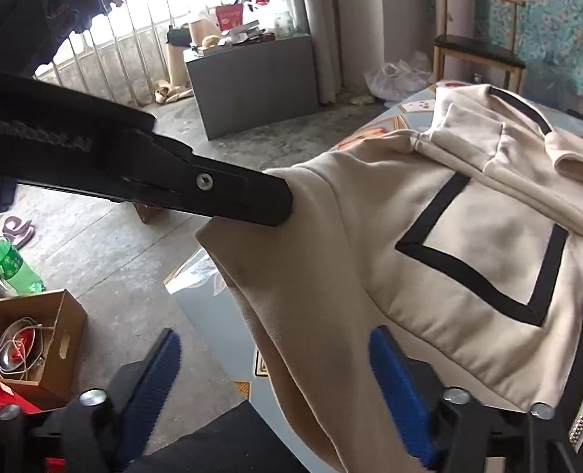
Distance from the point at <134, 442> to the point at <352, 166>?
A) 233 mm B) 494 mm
A)
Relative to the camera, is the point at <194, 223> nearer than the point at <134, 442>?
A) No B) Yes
A)
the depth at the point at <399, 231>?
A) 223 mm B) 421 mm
A)
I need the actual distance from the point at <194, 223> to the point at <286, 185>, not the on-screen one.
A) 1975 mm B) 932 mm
B)
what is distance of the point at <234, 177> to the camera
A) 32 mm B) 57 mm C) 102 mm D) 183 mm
C)
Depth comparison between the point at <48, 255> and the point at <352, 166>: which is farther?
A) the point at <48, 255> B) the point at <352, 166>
A)
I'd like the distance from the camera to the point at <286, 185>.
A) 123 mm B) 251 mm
A)
